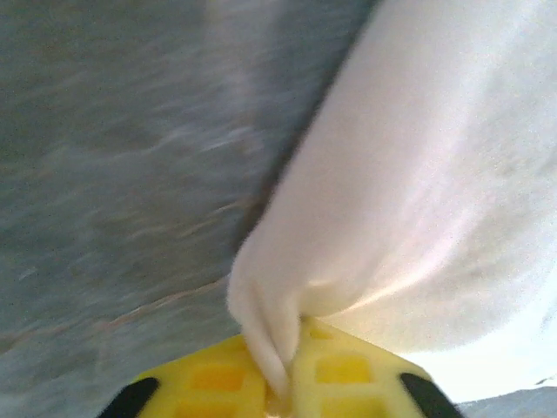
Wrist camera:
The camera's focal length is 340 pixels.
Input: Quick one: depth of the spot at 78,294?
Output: The estimated depth of the spot at 78,294 from the camera is 6.6 centimetres.
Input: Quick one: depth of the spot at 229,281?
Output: The estimated depth of the spot at 229,281 from the camera is 7.9 centimetres.
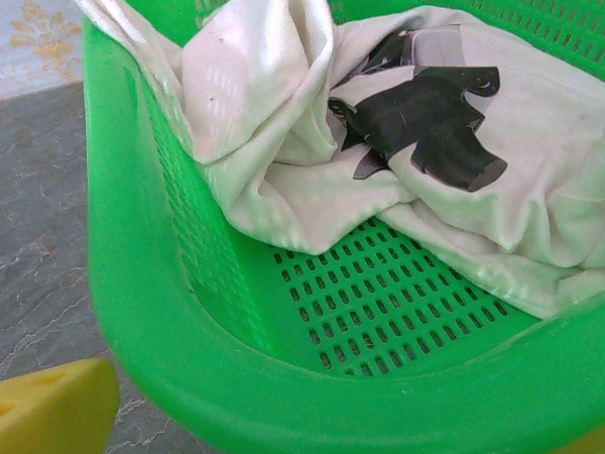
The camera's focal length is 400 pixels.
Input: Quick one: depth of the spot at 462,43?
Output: The estimated depth of the spot at 462,43 from the camera is 23.7 centimetres.
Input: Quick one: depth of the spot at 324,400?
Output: The estimated depth of the spot at 324,400 from the camera is 6.7 centimetres.
